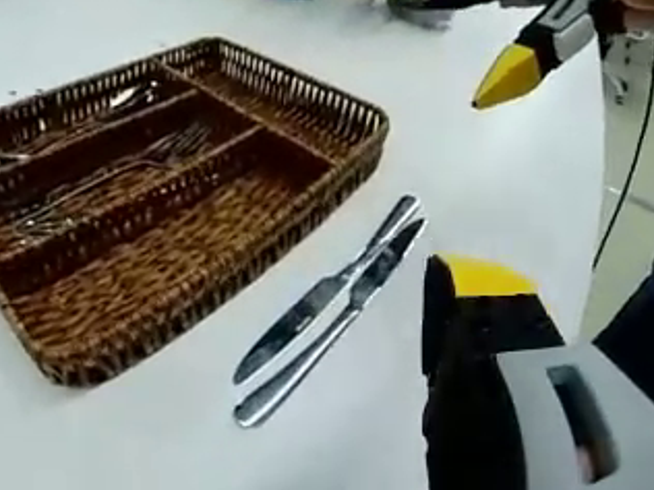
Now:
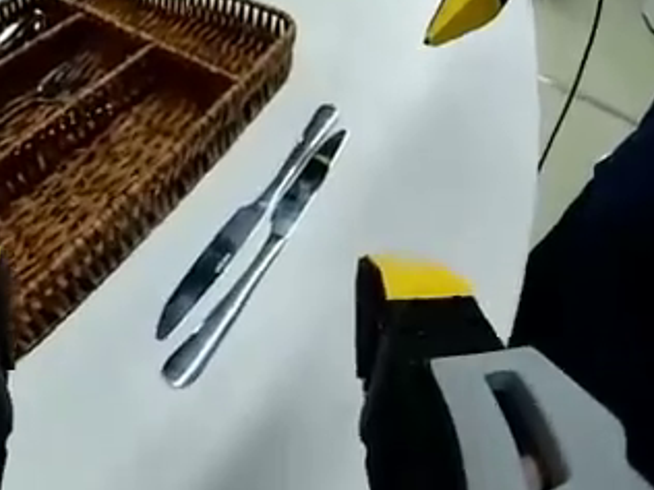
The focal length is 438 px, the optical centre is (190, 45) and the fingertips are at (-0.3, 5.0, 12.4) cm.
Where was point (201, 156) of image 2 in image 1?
[296, 228]
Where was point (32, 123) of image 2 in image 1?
[140, 181]
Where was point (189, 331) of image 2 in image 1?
[264, 379]
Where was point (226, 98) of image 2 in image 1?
[326, 179]
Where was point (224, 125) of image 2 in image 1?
[320, 203]
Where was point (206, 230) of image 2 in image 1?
[290, 296]
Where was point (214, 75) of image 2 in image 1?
[315, 158]
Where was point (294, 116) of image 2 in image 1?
[378, 205]
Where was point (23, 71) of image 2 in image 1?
[136, 134]
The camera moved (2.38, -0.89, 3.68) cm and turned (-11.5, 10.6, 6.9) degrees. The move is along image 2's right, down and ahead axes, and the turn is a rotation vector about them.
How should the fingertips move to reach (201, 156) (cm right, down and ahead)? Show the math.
In image 1: (296, 228)
Lens distortion: too large to triangulate
Estimated depth ≈ 28.1 cm
Right of the camera ≈ 0.8 cm
Down from the camera ≈ 7.3 cm
From the fingertips = (right, down, depth) - fingertips = (0.8, 7.3, 28.1) - (-0.3, 5.0, 12.4) = (1.1, 2.3, 15.7) cm
Is that point where the fingertips would close? no
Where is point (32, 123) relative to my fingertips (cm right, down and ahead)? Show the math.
In image 1: (140, 181)
Lens distortion: too large to triangulate
Estimated depth ≈ 32.3 cm
Right of the camera ≈ -12.4 cm
Down from the camera ≈ 6.1 cm
From the fingertips = (right, down, depth) - fingertips = (-12.4, 6.1, 32.3) - (-0.3, 5.0, 12.4) = (-12.1, 1.1, 19.9) cm
Is that point where the fingertips would close? no
